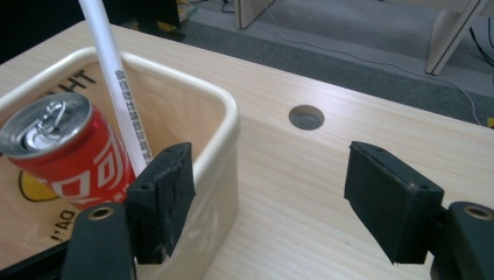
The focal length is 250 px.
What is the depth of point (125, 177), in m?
0.191
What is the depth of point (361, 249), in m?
0.248
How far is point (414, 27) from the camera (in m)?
1.703
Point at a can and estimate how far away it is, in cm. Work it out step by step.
Position in the image: (61, 142)
Opposite edges: (47, 185), (99, 111)
Apparent span = sqrt((99 - 47)^2 + (185 - 111)^2) = 90 px
Physical span: about 5.6 cm
Depth = focal length * physical span / apparent span = 250 * 5.6 / 90 = 15.6 cm
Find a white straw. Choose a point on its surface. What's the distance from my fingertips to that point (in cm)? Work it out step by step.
Where the fingertips would meet: pixel (266, 154), depth: about 11.2 cm
White straw: pixel (133, 144), depth: about 16.7 cm
Forward = object depth - fingertip depth = 16.7 - 11.2 = 5.5 cm
Right of the fingertips: about -8.4 cm
Down from the fingertips: about -0.4 cm
Distance = sqrt(forward^2 + right^2 + down^2) = sqrt(5.5^2 + (-8.4)^2 + (-0.4)^2) = 10.0 cm
